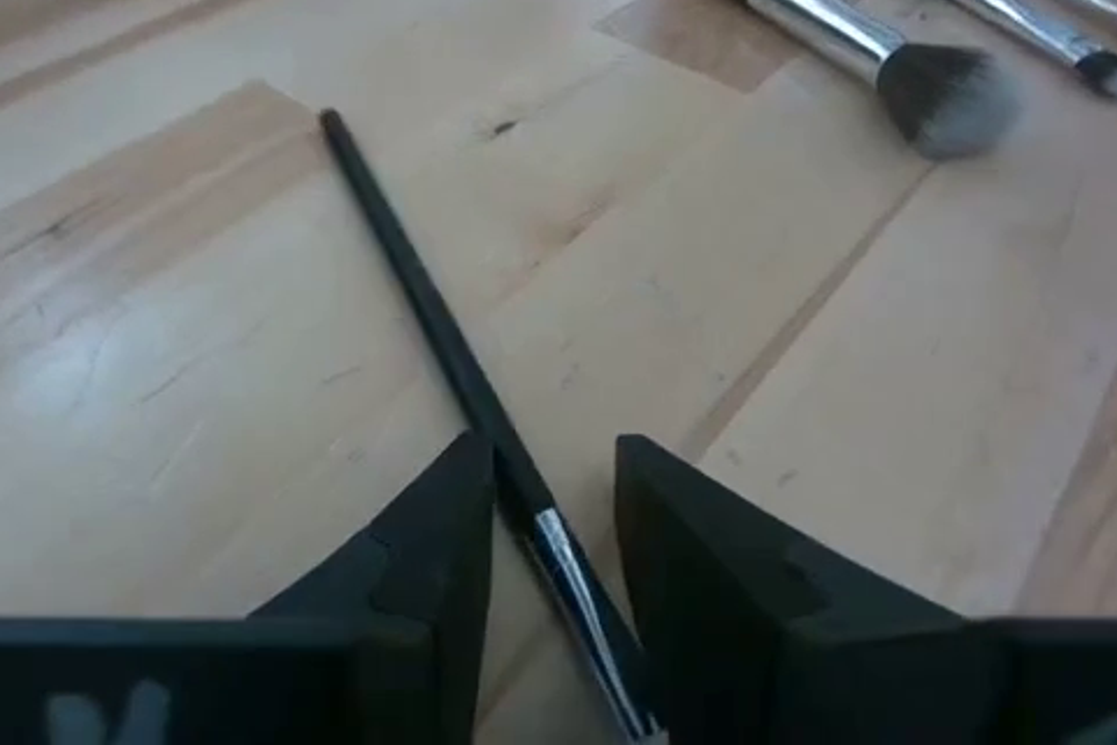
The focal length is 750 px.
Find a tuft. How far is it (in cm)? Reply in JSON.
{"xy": [946, 91], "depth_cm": 16.1}
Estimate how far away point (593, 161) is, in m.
0.152
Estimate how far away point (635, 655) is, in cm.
9.0
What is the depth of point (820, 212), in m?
0.148
